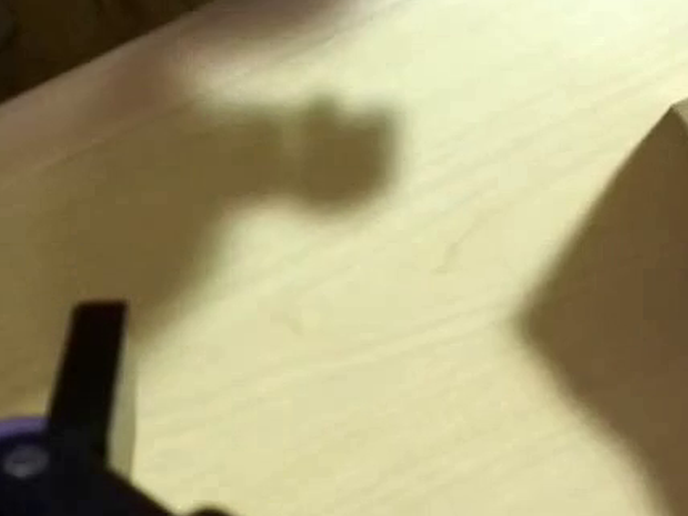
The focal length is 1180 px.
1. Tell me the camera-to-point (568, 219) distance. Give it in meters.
0.466 m
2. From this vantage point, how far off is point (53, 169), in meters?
0.445 m
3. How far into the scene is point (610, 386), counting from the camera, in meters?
0.501 m
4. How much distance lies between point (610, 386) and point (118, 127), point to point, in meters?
0.228 m
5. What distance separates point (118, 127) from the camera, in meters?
0.439 m
